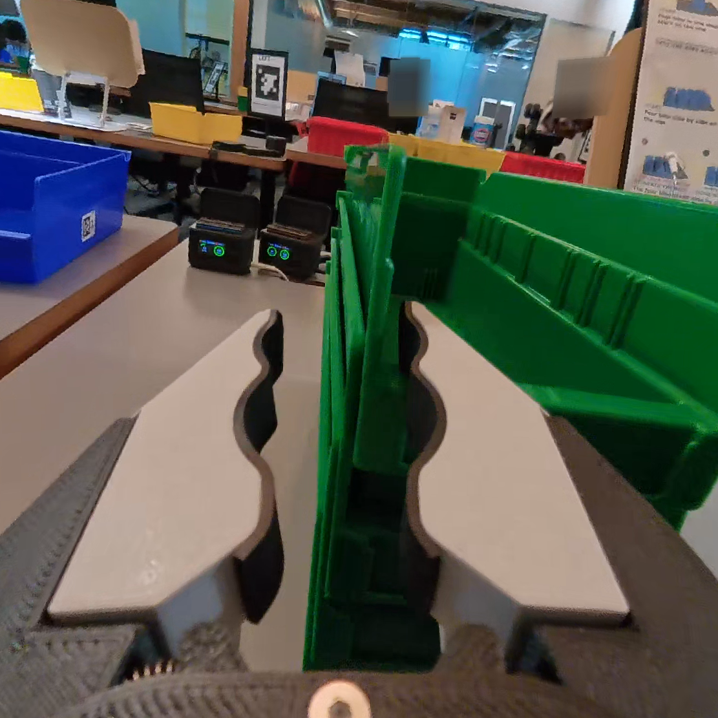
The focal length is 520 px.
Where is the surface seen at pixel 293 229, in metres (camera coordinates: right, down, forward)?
(-0.088, -0.171, 0.684)

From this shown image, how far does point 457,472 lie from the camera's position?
3.26 inches

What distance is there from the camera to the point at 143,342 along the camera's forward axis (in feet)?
1.482

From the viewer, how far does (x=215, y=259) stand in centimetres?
64.3

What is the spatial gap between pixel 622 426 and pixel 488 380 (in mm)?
53

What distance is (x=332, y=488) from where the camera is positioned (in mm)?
151

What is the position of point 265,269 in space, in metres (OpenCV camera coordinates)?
(-0.123, -0.117, 0.669)

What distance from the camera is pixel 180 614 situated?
6.3cm

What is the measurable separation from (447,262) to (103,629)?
0.353 metres

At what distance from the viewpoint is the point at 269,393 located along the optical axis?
10.2cm

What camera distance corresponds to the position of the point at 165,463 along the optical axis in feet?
0.273

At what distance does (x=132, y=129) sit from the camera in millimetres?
1898

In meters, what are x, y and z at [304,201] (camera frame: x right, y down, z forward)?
(-0.075, -0.211, 0.695)

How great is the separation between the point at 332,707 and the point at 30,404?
0.366 metres

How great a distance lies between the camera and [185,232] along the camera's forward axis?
2.006 m
